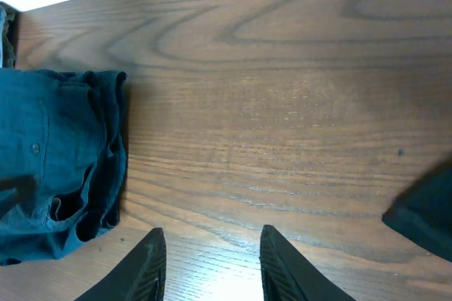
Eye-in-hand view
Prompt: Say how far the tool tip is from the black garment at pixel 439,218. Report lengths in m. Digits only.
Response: 0.213

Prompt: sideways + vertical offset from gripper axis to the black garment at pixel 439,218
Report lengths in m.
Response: right by 0.178 and down by 0.065

